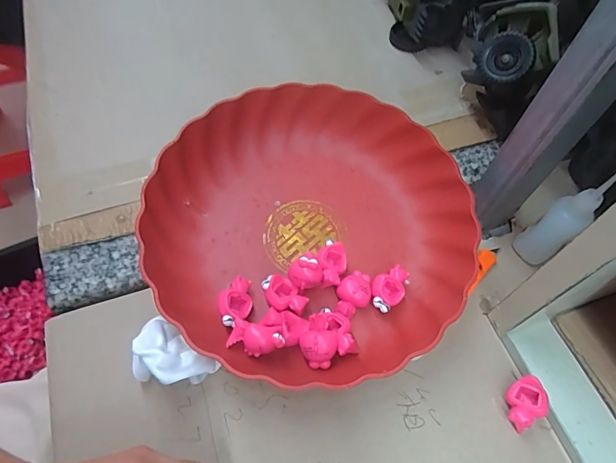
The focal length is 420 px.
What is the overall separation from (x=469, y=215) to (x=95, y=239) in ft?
0.98

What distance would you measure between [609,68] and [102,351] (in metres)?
0.37

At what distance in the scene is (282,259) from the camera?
0.35m

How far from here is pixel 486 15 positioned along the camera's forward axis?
0.37m

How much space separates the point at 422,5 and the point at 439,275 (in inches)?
11.17

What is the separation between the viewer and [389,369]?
27.0cm

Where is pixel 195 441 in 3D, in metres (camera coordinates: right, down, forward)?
(-0.075, 0.140, 0.284)

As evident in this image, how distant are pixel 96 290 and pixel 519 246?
350 millimetres

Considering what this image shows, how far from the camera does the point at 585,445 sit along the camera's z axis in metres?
0.28

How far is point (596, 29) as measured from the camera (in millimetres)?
229

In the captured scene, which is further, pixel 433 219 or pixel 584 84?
pixel 433 219

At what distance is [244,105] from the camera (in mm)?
366

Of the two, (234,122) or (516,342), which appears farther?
(234,122)

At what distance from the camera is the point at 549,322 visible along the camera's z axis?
1.056 feet

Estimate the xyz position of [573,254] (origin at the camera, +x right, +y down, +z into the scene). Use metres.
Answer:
(0.150, 0.013, 0.239)

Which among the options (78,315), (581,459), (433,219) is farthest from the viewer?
(433,219)

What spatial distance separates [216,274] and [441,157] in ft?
0.68

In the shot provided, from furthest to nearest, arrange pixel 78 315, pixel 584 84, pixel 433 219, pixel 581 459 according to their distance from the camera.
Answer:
pixel 433 219, pixel 78 315, pixel 581 459, pixel 584 84

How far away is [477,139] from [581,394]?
0.24m

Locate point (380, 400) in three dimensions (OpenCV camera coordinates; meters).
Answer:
(0.052, 0.120, 0.302)

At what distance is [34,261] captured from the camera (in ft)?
3.19

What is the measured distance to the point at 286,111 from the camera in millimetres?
382

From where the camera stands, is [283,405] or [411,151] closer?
[283,405]
